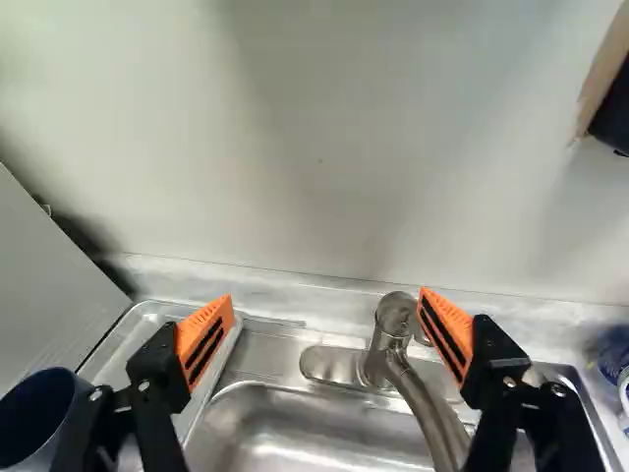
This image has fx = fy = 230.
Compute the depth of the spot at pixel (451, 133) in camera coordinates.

23.4 centimeters

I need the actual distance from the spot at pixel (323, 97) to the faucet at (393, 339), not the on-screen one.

26.8 centimeters

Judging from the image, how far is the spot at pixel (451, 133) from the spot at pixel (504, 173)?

7.7 centimeters

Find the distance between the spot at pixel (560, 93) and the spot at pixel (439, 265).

23.0 centimeters

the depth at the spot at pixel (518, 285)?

35.8 centimeters

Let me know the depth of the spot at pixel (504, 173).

25.1 centimeters

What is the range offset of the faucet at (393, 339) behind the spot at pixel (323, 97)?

3.7 centimeters

